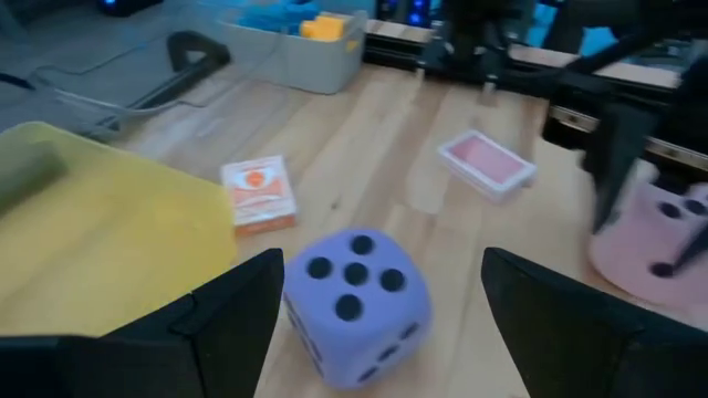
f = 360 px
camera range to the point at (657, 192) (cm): 28.0
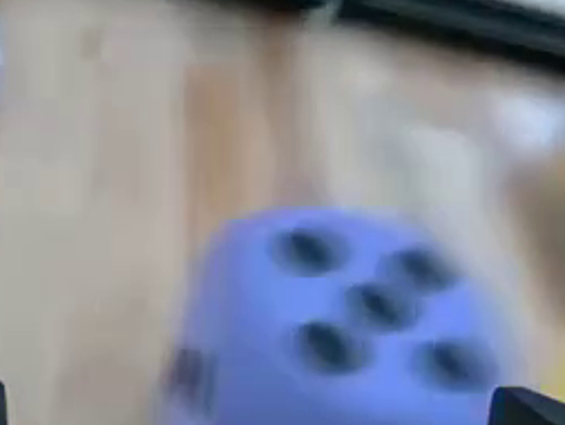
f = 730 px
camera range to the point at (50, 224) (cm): 28.2
